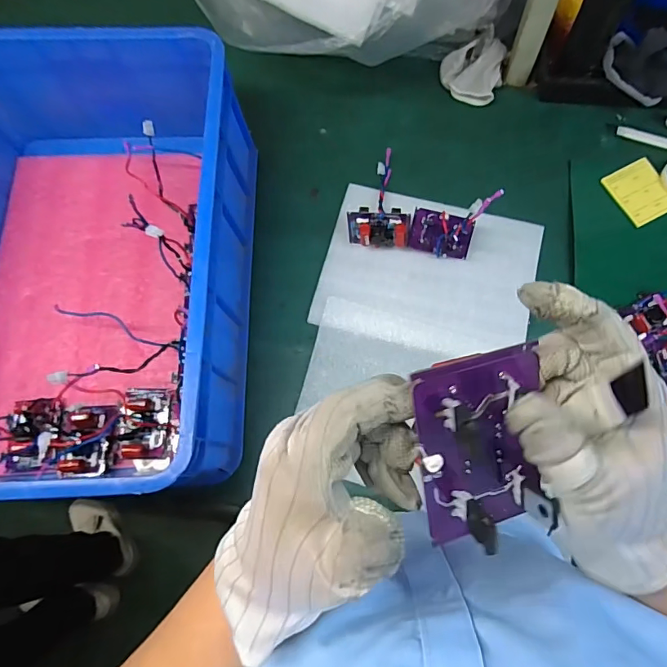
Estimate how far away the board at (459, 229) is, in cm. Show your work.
Edge pixels: (413, 215), (504, 194)
Actual size: about 14.1 cm
Size in pixels = sqrt((504 - 413)^2 + (215 - 194)^2) = 93 px
Focal length: about 460 px
Distance = focal length * actual size / size in pixels = 460 * 14.1 / 93 = 69.7 cm
